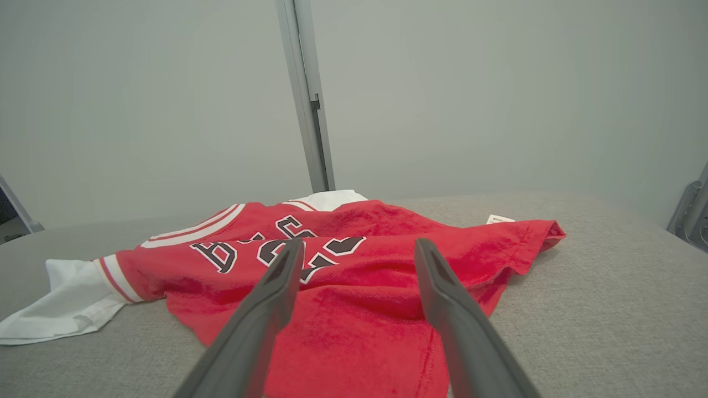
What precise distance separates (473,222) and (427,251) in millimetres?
268

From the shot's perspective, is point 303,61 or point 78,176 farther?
point 78,176

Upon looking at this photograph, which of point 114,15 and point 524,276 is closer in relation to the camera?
point 524,276

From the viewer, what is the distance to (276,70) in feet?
2.05

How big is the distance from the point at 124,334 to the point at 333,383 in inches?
7.27

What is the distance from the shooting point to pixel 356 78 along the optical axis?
62.1 cm

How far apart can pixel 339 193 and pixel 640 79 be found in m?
0.71

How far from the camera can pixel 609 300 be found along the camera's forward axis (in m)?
0.20

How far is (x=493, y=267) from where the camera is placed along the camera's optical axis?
234mm

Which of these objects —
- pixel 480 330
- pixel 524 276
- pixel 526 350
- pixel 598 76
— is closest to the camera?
pixel 480 330

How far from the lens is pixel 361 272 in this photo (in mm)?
222

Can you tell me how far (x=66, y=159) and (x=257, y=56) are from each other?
2.117ft

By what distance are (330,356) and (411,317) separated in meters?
0.06

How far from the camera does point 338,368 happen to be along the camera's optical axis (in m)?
0.17

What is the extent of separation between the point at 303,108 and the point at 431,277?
0.66m

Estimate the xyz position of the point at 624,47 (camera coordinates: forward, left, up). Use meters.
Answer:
(0.538, -0.571, 0.360)

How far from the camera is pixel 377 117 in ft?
2.15

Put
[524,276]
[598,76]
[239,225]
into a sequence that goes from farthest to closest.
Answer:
[598,76] → [239,225] → [524,276]

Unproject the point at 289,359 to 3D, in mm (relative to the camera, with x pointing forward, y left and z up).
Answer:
(175, 41, -91)

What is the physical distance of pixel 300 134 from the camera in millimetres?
689

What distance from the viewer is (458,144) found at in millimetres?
667

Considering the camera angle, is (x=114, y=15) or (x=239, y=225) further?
(x=114, y=15)

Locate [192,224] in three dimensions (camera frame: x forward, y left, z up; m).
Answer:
(0.410, 0.241, -0.008)
